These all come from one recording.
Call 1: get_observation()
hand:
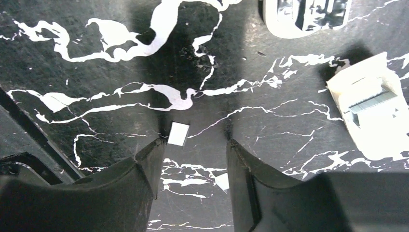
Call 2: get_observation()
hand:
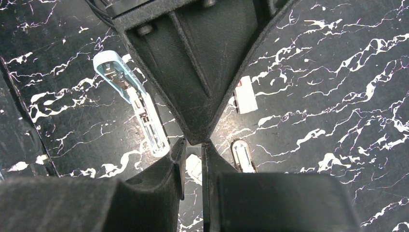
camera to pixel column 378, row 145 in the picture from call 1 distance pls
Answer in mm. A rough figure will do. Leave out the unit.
141

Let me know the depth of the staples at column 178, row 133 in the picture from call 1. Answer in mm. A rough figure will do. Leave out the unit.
148

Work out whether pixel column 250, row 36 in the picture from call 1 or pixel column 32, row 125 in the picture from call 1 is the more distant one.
pixel column 32, row 125 in the picture from call 1

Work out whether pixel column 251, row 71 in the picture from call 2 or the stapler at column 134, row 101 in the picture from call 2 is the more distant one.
pixel column 251, row 71 in the picture from call 2

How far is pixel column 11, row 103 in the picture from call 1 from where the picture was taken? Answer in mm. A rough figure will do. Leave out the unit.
133

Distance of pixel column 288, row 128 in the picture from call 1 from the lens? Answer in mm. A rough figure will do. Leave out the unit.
148

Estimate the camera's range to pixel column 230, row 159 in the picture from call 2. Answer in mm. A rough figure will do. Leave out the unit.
343

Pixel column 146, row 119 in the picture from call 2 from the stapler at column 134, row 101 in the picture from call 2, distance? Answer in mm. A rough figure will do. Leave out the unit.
33

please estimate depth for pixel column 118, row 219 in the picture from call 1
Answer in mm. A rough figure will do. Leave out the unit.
68

